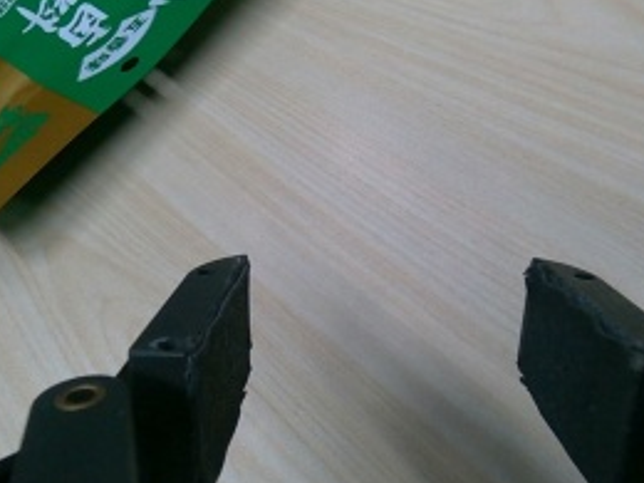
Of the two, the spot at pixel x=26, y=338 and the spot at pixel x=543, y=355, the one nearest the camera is the spot at pixel x=543, y=355.
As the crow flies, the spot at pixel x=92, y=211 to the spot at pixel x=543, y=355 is 15.6 centimetres.
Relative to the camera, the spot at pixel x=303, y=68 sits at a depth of 19.5 centimetres.
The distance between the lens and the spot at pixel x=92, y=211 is 18.8 centimetres.
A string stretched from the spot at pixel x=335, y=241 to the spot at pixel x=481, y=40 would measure 8.6 centimetres.
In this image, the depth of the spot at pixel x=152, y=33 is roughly 20.3 centimetres.
